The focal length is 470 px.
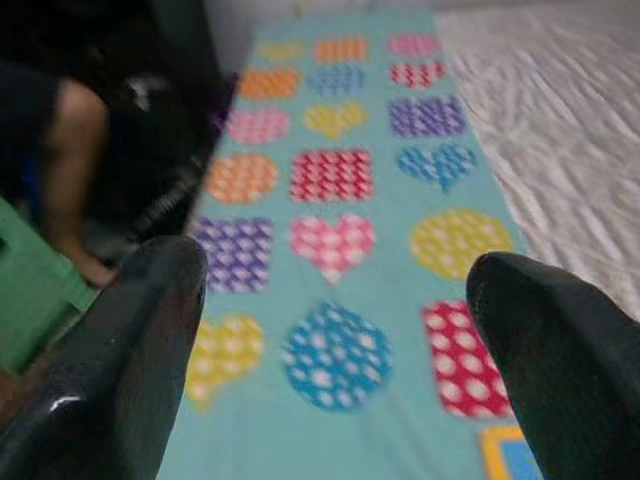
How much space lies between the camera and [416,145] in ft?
2.695

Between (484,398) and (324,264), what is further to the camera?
(324,264)

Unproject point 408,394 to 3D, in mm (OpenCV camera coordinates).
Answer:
(90, 159, 479)

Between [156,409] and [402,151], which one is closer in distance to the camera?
[156,409]

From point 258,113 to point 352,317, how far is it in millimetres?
546

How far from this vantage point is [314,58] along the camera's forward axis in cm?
112.2

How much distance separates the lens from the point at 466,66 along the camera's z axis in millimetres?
1033

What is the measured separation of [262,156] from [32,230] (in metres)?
0.537

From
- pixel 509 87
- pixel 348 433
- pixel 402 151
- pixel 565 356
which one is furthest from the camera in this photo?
pixel 509 87

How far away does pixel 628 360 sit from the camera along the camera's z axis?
62 millimetres

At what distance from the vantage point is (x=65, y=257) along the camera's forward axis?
106.9 centimetres

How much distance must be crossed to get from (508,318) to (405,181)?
2.222 feet

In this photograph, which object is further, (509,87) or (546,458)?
(509,87)

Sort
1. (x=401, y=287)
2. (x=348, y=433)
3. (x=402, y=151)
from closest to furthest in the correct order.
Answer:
1. (x=348, y=433)
2. (x=401, y=287)
3. (x=402, y=151)

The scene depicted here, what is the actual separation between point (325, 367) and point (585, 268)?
0.349 meters

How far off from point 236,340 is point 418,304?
22.4cm

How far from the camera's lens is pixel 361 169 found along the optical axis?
0.782m

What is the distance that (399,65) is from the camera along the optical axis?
1062 mm

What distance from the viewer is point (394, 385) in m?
0.487

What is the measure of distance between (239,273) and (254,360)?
0.144m

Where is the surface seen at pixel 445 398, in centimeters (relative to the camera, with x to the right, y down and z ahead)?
(12.7, 16.1, 47.5)

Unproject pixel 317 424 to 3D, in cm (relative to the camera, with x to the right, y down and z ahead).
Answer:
(-0.3, 18.4, 46.4)

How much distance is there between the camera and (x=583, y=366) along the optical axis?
0.067 m
